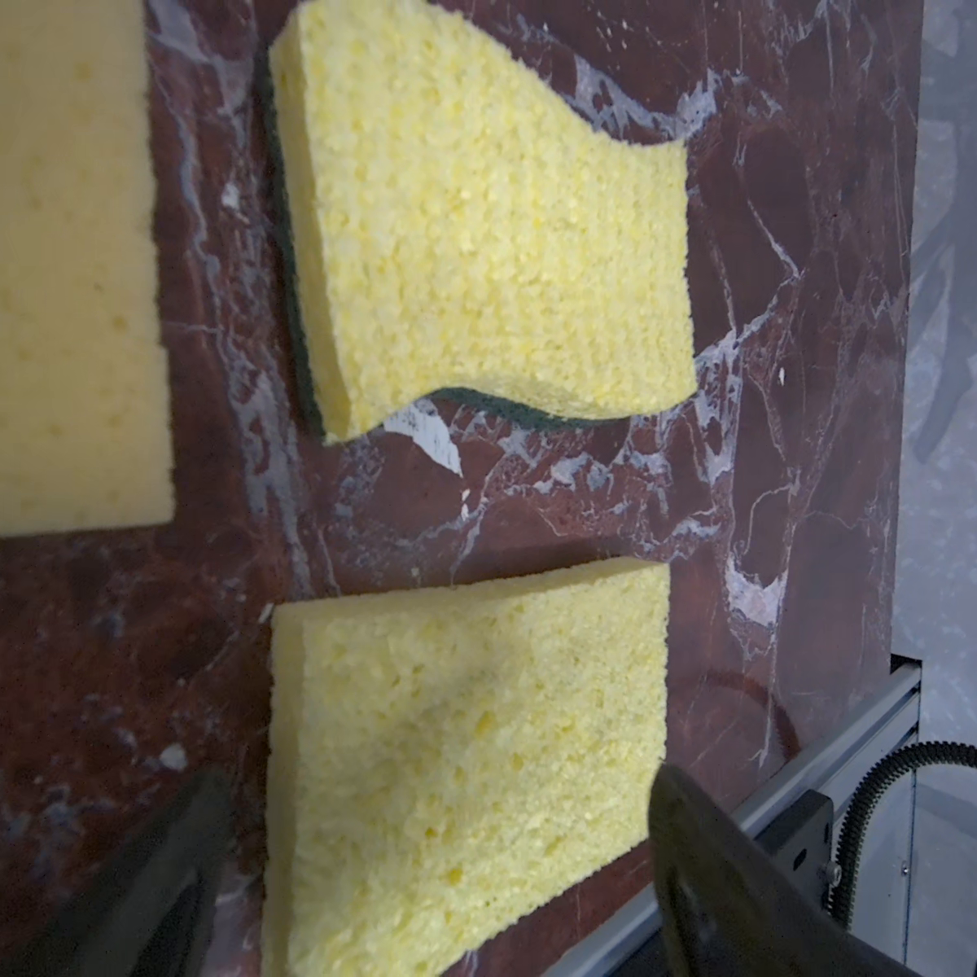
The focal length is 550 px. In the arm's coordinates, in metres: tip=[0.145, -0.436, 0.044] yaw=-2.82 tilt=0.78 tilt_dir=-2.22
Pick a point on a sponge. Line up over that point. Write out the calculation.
Sponge: at (460, 762)
Where the gripper would land: (385, 759)
Error right in the picture ≈ 0.020 m
Error up in the picture ≈ -0.007 m
Picture right, in the arm's axes = (cos(yaw), sin(yaw)) = (cos(-2.82), sin(-2.82)) = (-0.949, -0.316)
Picture up, in the arm's axes = (-sin(yaw), cos(yaw)) = (0.316, -0.949)
Move = error right * picture right + error up * picture up = 0.020 * (-0.949, -0.316) + (-0.007) * (0.316, -0.949) = (-0.021, 0.000) m
New position = tip + move = (0.145, -0.436) + (-0.021, 0.000) = (0.124, -0.436) m
Distance to move = sqrt((-0.021)^2 + 0.000^2) = 0.021 m
Lined up before the move (within 0.02 m)? 0.021 >= 0.02, so no
